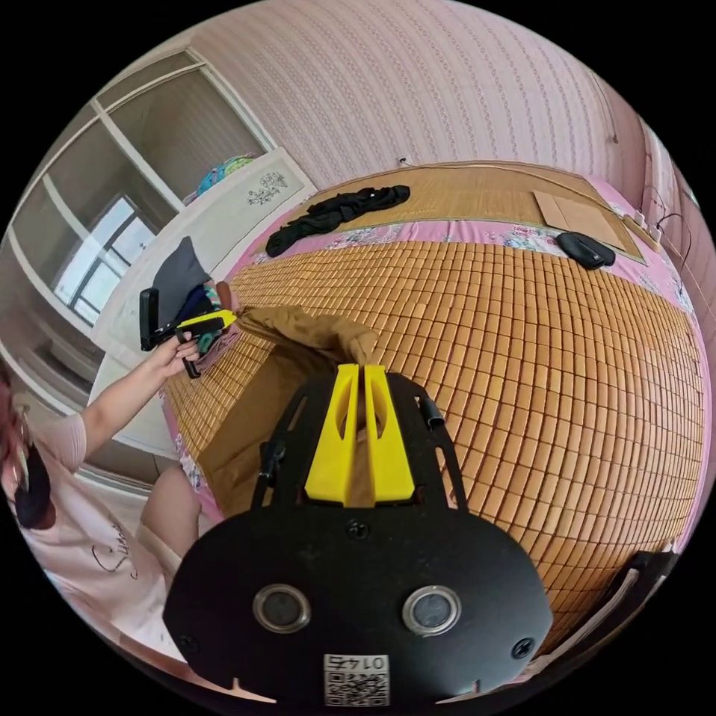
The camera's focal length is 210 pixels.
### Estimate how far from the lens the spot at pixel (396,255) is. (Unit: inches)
Roughly 21.6 inches.

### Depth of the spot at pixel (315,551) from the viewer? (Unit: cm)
3.7 centimeters from the camera.

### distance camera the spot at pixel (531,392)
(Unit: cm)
25.8 centimeters from the camera.

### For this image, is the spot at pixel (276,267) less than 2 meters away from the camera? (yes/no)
yes

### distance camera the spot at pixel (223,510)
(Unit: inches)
Approximately 13.7 inches.

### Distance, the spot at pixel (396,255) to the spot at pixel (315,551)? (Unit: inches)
Estimated: 24.6 inches.

